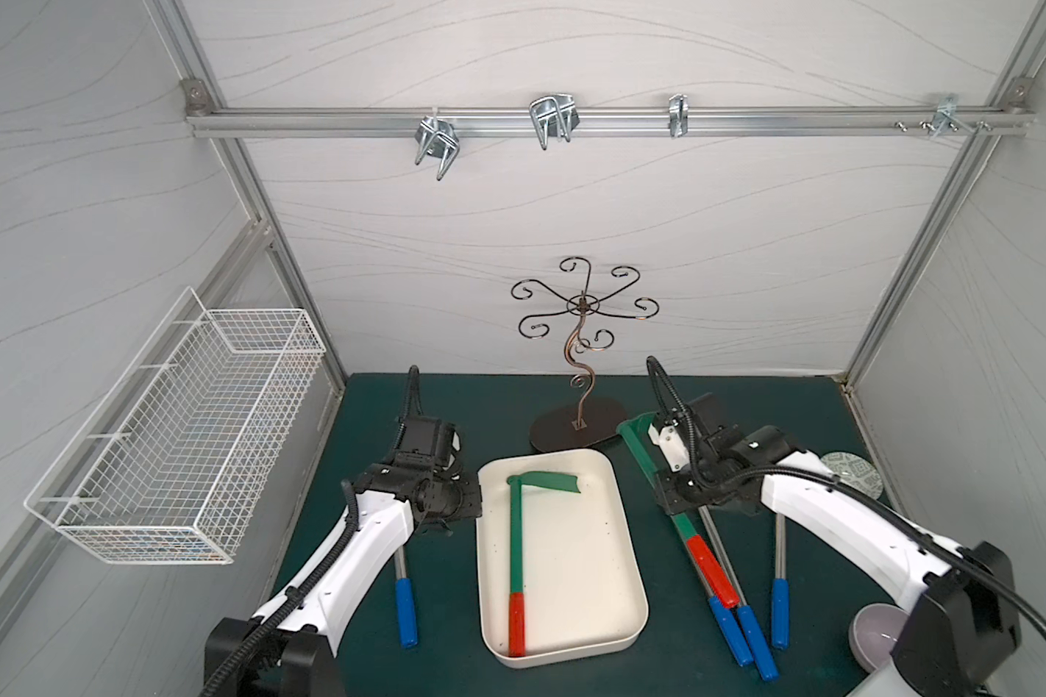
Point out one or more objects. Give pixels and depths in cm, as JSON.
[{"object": "metal jewelry tree stand", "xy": [581, 303], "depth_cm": 90.9}, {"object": "white wire basket", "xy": [223, 391], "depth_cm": 77.7}]
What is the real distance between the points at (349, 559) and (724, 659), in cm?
60.6
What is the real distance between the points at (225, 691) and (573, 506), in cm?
66.2
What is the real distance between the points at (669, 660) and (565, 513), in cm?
31.6
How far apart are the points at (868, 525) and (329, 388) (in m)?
1.136
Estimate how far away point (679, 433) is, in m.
0.679
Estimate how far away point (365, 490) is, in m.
0.583
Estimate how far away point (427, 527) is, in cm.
77.4
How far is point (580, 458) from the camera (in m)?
1.013
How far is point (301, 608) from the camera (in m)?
0.451
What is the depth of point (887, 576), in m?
0.489
